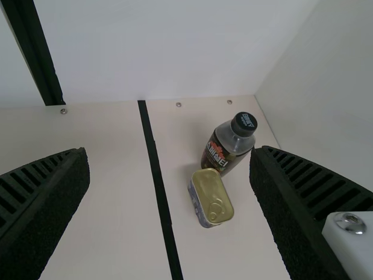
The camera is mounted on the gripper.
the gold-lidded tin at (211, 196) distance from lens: 16.7 inches
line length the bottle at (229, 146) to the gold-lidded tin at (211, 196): 3.8 inches
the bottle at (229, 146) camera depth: 15.6 inches
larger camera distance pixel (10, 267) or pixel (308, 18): pixel (308, 18)
